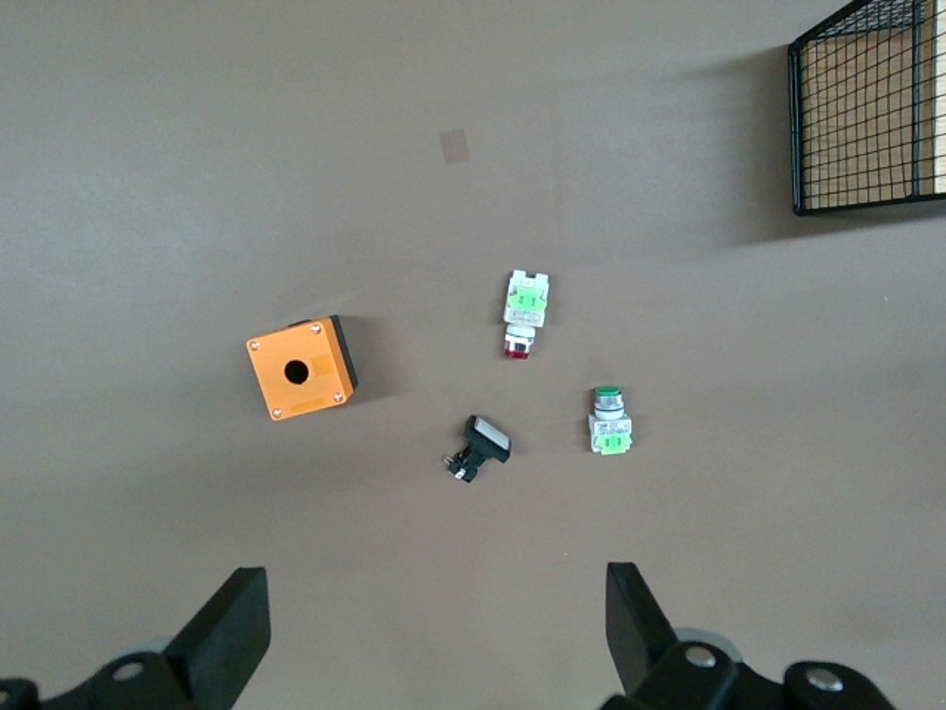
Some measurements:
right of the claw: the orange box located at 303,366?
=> No.
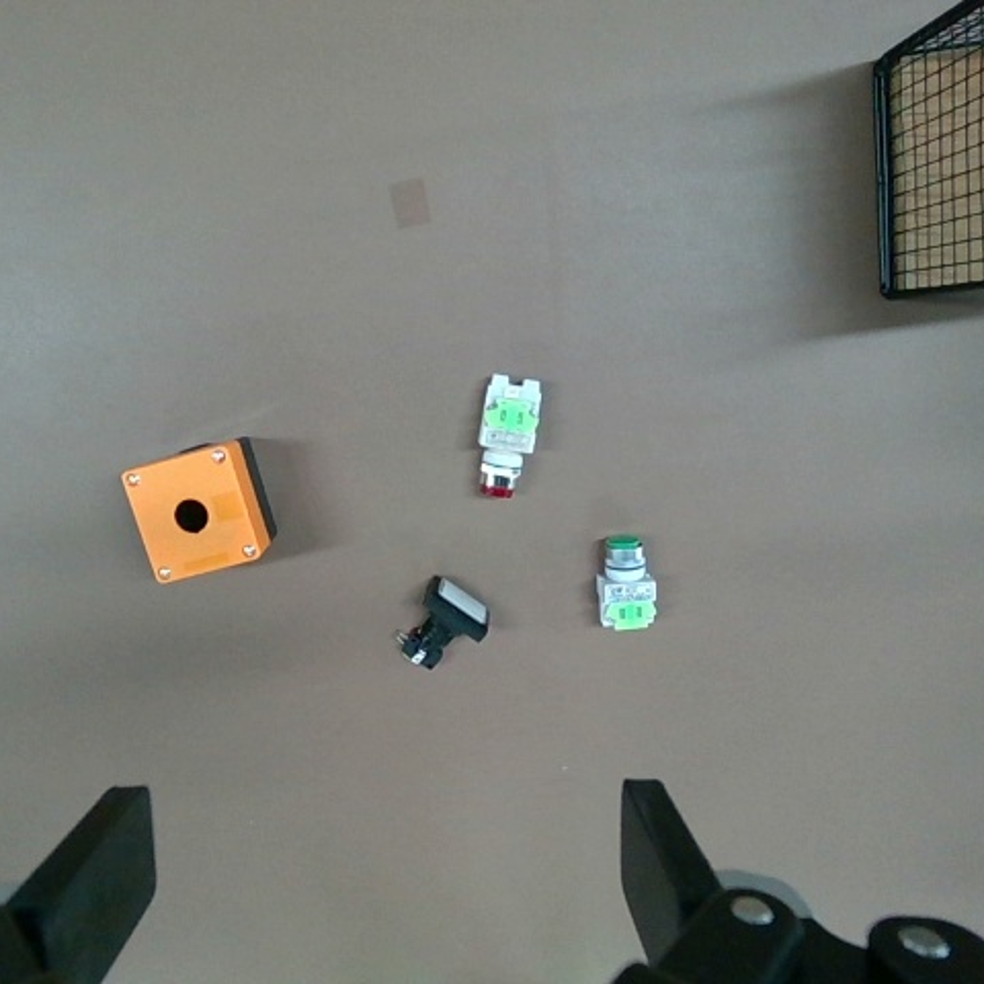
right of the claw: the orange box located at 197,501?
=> No.
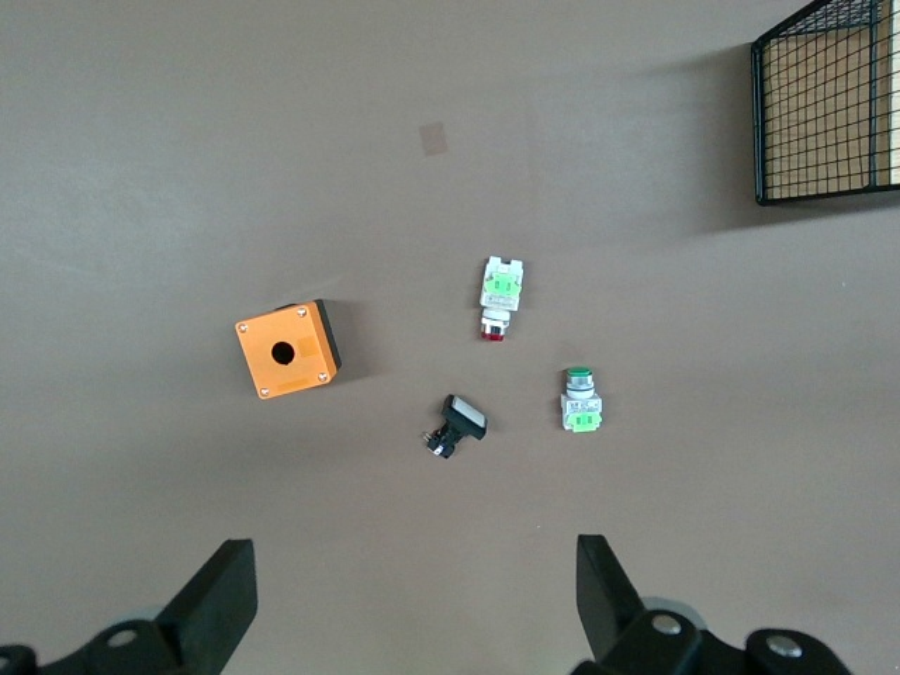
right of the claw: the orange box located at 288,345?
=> No.
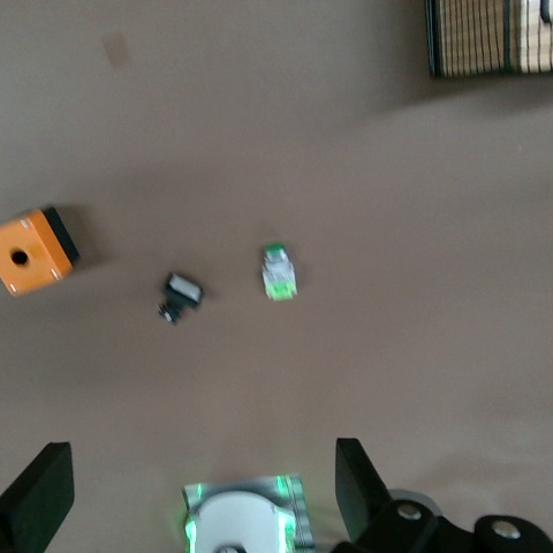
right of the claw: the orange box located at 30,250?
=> No.
